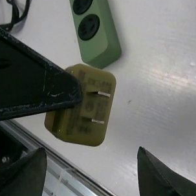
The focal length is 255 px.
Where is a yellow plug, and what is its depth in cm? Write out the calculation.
Location: (82, 105)
Edges: (71, 142), (88, 66)
Size in the image = sqrt((88 - 71)^2 + (142 - 66)^2) = 78 px
Actual size ≈ 4.0 cm
Distance from the camera = focal length * actual size / size in the image = 255 * 4.0 / 78 = 13.1 cm
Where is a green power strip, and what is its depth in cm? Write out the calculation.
Location: (91, 15)
Edges: (74, 21), (110, 13)
Size in the image = sqrt((110 - 74)^2 + (21 - 13)^2) = 37 px
Actual size ≈ 5.2 cm
Distance from the camera = focal length * actual size / size in the image = 255 * 5.2 / 37 = 35.8 cm
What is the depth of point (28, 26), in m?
0.483
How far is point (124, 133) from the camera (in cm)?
31.1
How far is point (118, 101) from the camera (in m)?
0.324
